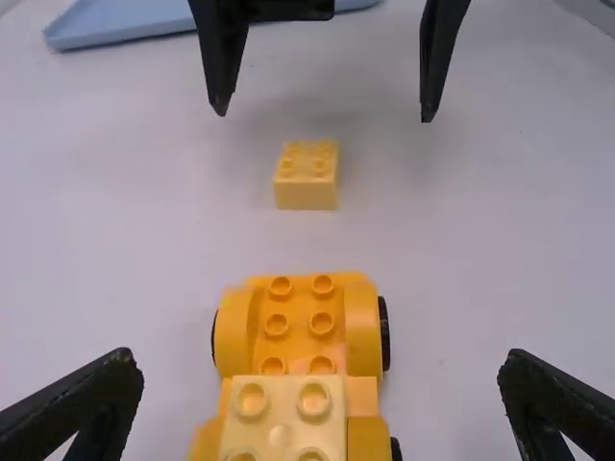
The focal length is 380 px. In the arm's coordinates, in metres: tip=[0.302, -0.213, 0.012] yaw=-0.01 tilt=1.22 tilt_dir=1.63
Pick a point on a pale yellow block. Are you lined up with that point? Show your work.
Pale yellow block: at (282, 409)
Spot straight below the gripper: (326, 389)
Error right in the picture ≈ -0.012 m
Error up in the picture ≈ -0.005 m
Picture right, in the arm's axes = (cos(yaw), sin(yaw)) = (cos(-0.01), sin(-0.01)) = (1.000, -0.010)
Picture up, in the arm's axes = (-sin(yaw), cos(yaw)) = (0.010, 1.000)
Move = error right × picture right + error up × picture up = -0.012 × (1.000, -0.010) + (-0.005) × (0.010, 1.000) = (-0.012, -0.005) m
New position = tip + move = (0.302, -0.213) + (-0.012, -0.005) = (0.290, -0.218) m
Length of the move = √((-0.012)² + (-0.005)²) = 0.013 m
Lined up (within 0.02 m)? 0.013 < 0.02, so yes
